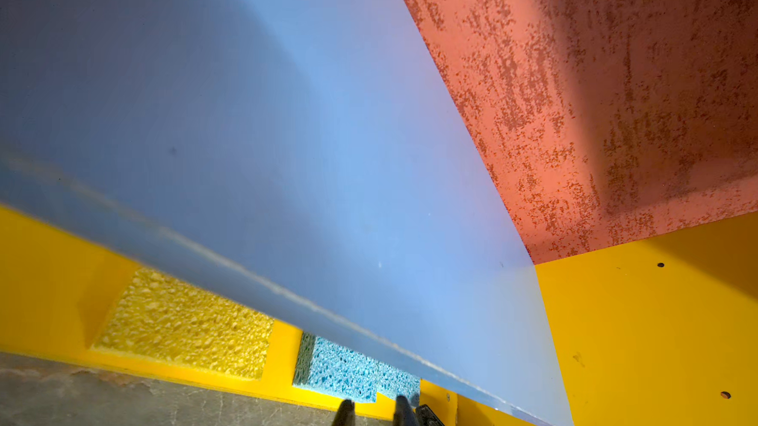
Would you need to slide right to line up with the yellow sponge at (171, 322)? No
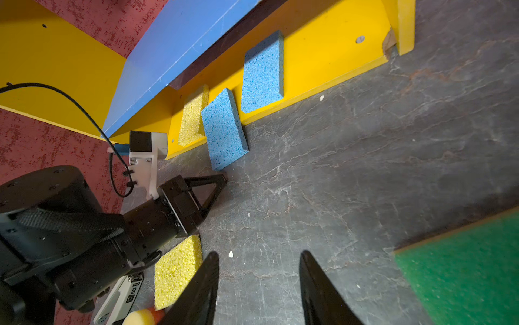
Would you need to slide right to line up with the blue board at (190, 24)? No
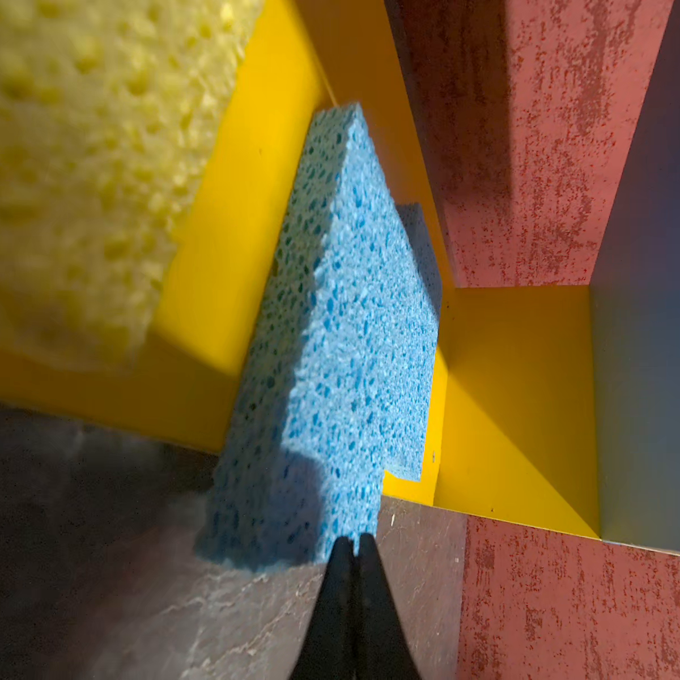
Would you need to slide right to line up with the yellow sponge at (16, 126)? No
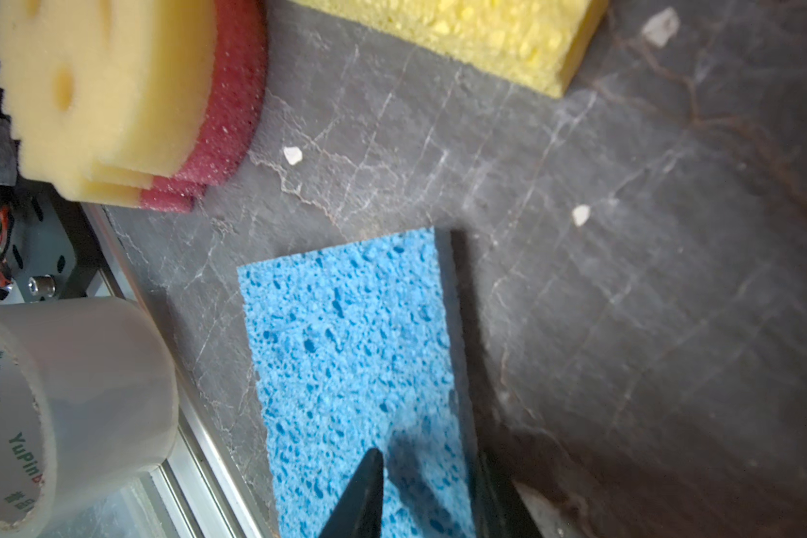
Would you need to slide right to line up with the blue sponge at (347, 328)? No
